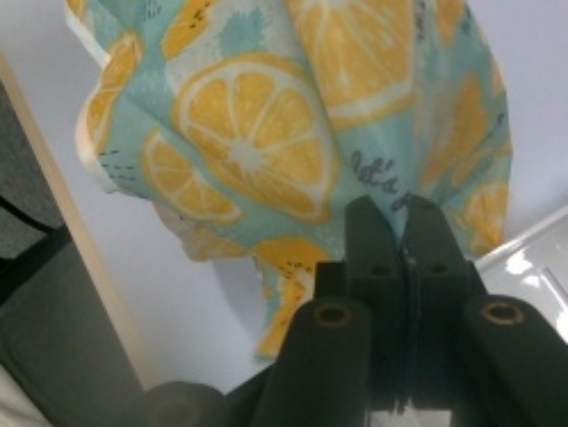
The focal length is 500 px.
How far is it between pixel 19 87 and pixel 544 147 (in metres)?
0.425

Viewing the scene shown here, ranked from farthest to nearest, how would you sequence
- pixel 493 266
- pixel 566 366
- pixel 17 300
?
pixel 17 300 > pixel 493 266 > pixel 566 366

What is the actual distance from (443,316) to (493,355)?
1.9 centimetres

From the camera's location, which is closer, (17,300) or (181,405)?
(181,405)

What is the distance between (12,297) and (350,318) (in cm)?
56.5

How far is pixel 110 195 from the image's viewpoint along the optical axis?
1.321ft

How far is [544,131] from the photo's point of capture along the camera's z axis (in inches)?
12.57

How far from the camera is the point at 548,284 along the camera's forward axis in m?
0.299

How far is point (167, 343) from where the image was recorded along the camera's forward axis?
0.367m

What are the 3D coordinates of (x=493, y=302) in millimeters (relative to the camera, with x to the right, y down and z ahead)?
(31, 13, 71)

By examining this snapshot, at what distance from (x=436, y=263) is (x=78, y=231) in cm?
37.5

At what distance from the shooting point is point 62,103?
43.1 cm

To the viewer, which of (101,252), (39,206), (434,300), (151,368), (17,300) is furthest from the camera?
(39,206)

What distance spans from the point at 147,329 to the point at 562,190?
12.07 inches

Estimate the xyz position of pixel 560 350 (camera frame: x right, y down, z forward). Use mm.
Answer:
(35, 17, 58)

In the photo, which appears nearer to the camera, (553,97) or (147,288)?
(553,97)

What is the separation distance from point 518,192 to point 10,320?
1.614ft

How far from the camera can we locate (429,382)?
80 mm

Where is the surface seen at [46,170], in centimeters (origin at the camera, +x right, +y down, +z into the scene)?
(-19.1, -3.6, 43.0)

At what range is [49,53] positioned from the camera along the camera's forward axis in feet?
1.457

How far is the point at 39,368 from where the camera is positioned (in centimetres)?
50.5

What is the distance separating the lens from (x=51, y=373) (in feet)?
1.655

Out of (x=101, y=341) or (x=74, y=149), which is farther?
(x=101, y=341)
